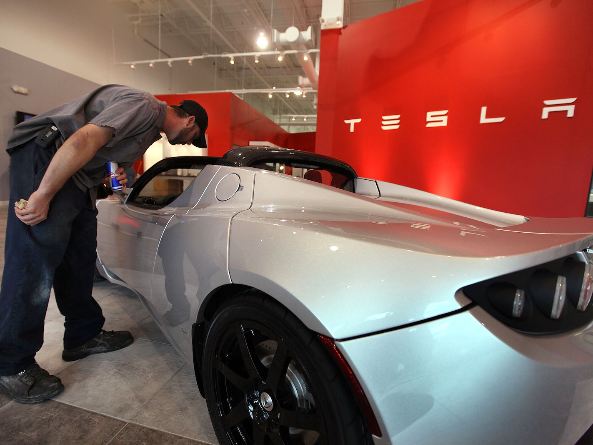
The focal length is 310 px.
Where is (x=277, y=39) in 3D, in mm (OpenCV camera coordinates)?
(-478, -4527, 7630)

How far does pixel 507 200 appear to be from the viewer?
4.57m

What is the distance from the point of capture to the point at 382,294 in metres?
0.66

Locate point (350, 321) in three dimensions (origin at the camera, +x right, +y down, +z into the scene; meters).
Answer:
(0.12, 0.21, 0.67)

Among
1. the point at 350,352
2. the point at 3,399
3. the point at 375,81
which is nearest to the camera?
the point at 350,352

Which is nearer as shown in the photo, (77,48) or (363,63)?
(363,63)

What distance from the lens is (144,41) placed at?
1215 cm

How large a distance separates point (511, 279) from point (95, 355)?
200 centimetres

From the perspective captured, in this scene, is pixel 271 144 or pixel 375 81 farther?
pixel 271 144

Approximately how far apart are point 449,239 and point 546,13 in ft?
17.4

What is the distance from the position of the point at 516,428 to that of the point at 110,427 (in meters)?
1.37

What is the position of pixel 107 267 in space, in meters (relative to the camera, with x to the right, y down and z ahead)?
(-1.35, 0.32, 2.19)

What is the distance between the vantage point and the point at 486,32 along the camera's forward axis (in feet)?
14.8

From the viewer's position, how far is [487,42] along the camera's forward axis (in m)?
4.53

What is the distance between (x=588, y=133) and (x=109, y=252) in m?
5.52

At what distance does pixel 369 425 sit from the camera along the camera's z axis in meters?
0.67

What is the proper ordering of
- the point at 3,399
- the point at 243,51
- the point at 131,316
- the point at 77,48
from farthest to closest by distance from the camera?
the point at 243,51
the point at 77,48
the point at 131,316
the point at 3,399

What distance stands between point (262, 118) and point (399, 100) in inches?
323

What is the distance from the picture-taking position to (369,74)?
5.61m

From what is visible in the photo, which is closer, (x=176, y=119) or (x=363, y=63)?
(x=176, y=119)

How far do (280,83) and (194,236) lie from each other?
17979 millimetres

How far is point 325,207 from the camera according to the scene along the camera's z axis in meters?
1.04

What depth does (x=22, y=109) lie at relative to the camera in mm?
8480
